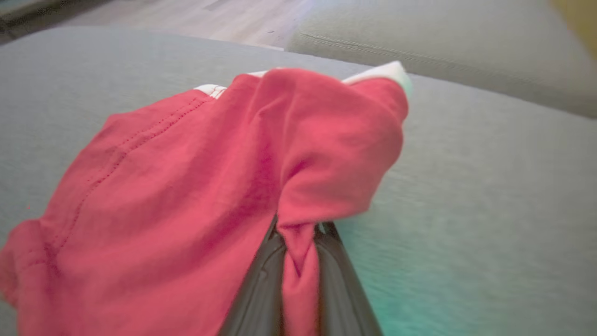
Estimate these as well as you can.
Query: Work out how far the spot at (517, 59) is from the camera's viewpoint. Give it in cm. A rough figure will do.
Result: It's about 33 cm away.
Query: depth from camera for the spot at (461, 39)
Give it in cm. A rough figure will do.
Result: Estimated at 35 cm.
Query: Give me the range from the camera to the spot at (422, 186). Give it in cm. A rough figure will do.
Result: Maybe 14 cm.
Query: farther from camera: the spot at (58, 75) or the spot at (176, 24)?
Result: The spot at (176, 24), by depth.
